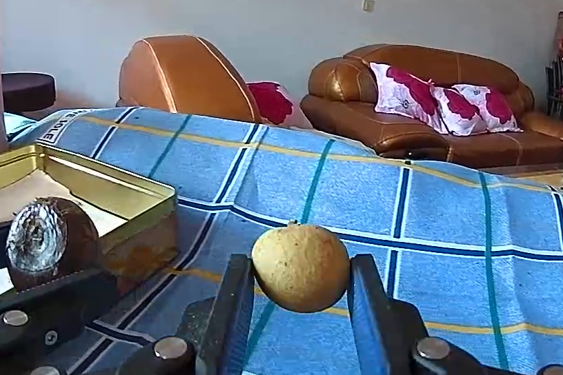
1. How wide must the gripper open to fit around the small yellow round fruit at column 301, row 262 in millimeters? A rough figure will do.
25
